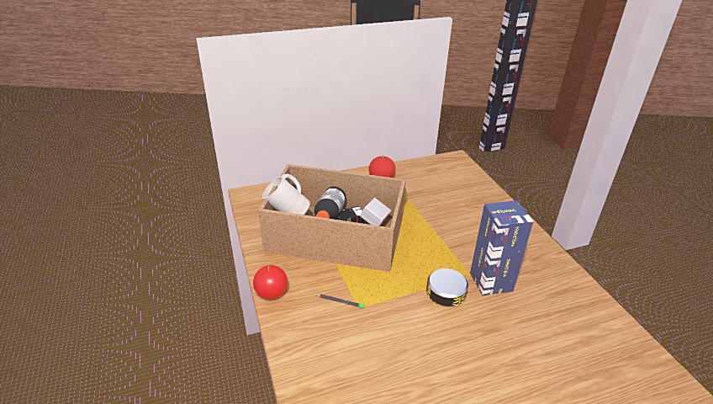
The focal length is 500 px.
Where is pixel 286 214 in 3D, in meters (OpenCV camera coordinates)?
(-0.153, 0.027, 1.082)

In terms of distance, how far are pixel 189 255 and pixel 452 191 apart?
148.3 centimetres

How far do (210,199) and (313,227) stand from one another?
180.0cm

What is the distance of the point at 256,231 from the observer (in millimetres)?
1223

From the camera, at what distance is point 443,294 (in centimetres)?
101.5

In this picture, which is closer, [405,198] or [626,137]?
[405,198]

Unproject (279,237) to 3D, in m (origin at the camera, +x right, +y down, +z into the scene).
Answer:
(-0.174, 0.081, 1.124)

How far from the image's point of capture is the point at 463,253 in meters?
1.169

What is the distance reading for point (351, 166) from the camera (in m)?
1.693

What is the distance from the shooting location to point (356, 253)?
1.103m

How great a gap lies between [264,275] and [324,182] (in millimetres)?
329

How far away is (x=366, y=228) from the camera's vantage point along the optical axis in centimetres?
105.5

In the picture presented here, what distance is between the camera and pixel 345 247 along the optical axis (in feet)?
3.608

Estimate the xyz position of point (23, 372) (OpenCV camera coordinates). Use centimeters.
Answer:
(-123.1, 63.0, 183.9)

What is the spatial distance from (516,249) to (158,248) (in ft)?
6.262

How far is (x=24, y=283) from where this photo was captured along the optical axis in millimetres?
2205

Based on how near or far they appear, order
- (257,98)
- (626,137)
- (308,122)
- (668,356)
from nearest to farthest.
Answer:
(668,356) → (257,98) → (308,122) → (626,137)

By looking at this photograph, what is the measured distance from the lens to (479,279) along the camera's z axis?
1064mm

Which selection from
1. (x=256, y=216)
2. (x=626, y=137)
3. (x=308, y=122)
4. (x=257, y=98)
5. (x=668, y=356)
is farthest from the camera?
(x=626, y=137)

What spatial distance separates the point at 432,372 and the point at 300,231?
40.8 centimetres

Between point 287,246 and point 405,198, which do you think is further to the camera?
point 405,198

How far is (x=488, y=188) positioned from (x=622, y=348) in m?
0.558

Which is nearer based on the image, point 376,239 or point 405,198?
point 376,239
